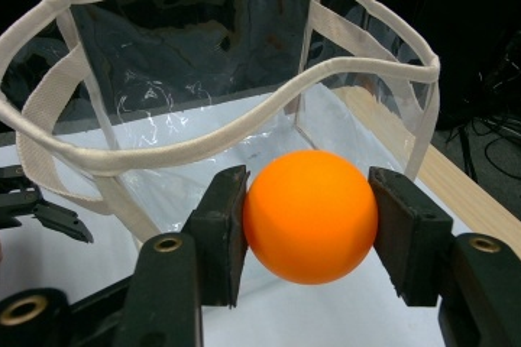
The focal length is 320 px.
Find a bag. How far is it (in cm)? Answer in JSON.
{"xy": [151, 91], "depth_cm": 37.5}
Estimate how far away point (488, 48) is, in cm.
126.8
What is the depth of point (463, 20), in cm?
121.3
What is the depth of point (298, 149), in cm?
43.0
